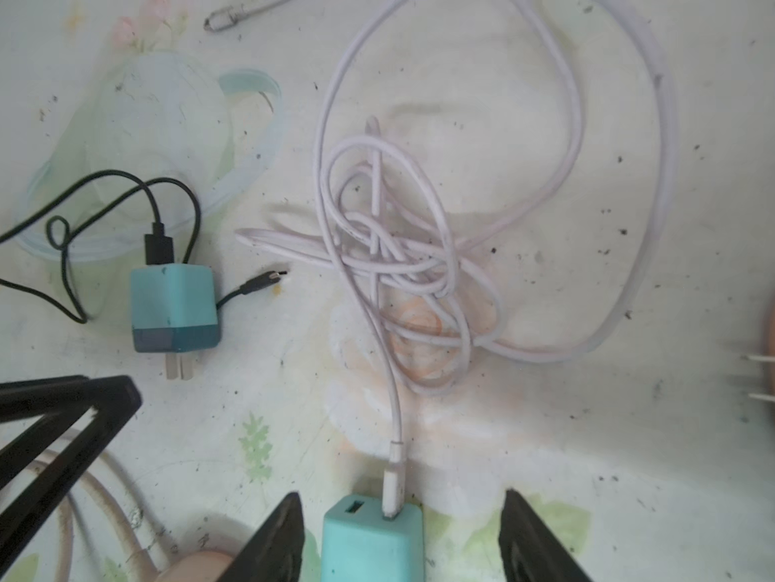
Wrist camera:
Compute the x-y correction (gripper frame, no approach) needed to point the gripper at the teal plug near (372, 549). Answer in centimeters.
left by 1.3 centimeters / down by 5.4 centimeters
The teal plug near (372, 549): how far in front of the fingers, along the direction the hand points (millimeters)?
approx. 20 millimeters
